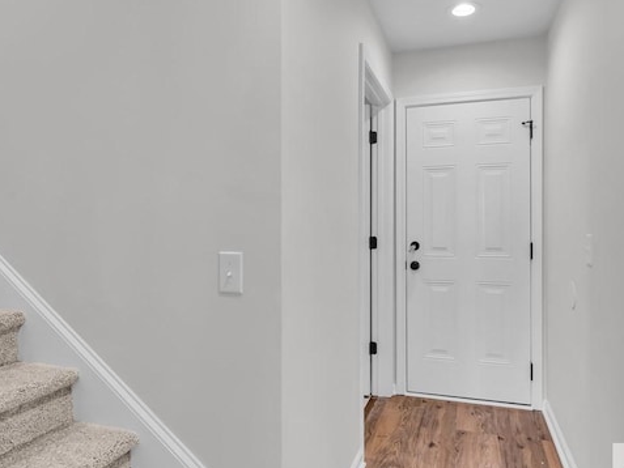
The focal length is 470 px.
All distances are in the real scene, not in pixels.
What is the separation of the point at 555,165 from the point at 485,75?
2.66ft

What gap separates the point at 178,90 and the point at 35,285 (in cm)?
90

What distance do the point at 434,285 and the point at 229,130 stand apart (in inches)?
84.4

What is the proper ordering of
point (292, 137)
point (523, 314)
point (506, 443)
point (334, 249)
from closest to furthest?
point (292, 137), point (334, 249), point (506, 443), point (523, 314)

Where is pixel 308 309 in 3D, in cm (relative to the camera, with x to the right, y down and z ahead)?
(-1, 26, 162)

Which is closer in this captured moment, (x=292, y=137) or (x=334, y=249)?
(x=292, y=137)

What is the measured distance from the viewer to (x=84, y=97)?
1.66m

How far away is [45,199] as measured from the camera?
5.67 feet

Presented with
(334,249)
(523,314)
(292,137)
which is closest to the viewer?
(292,137)

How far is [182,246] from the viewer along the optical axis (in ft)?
4.99

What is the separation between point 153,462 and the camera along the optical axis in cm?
161

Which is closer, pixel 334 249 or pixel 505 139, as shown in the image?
pixel 334 249

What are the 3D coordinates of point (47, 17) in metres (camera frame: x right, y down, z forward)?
(-0.95, -0.78, 1.71)

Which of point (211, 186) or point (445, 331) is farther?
point (445, 331)

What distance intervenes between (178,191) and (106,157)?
0.32 meters

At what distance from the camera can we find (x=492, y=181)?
3.01 metres

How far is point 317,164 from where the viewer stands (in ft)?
5.59

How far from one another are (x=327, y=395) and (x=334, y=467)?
0.33 meters

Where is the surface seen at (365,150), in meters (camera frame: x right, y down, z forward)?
(0.36, -0.56, 3.15)

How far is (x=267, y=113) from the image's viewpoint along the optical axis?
1.39 meters

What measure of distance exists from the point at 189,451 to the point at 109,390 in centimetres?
35

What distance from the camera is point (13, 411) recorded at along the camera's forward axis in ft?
4.88

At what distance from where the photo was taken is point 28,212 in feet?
5.77
